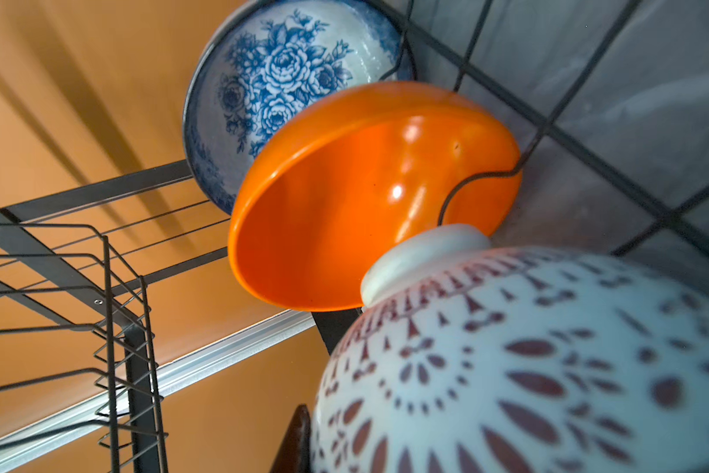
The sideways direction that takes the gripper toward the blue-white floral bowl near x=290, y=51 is left.
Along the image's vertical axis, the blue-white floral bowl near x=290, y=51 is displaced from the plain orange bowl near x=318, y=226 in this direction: up.
